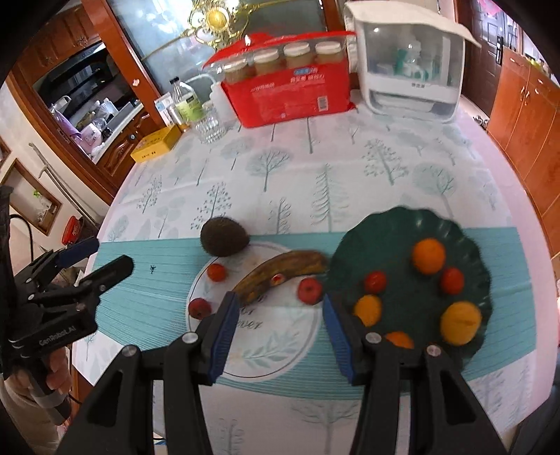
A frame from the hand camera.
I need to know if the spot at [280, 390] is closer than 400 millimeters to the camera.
Yes.
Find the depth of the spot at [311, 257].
That's 265 millimeters.
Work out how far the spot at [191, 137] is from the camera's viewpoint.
Somewhere near 572 millimeters.
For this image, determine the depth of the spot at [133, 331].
About 302 millimeters.
